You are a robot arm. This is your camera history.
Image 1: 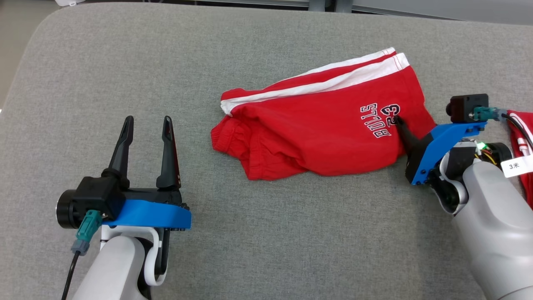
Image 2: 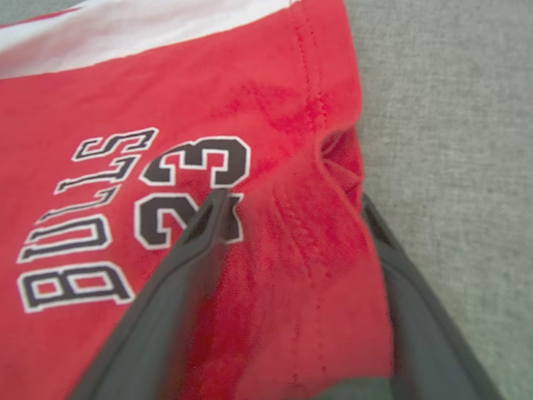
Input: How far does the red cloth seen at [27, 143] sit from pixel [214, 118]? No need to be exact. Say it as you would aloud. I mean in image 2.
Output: Sixty-eight millimetres
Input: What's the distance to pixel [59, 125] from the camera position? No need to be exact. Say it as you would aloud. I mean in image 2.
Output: One hundred twenty-three millimetres
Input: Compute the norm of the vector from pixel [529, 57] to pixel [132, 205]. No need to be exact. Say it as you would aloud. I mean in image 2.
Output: One hundred thirty millimetres
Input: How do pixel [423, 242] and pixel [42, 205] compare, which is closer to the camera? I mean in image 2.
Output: Pixel [423, 242]
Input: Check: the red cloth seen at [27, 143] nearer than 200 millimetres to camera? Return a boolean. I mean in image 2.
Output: True
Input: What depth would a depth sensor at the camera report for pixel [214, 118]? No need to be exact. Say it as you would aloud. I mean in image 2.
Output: One hundred eleven millimetres
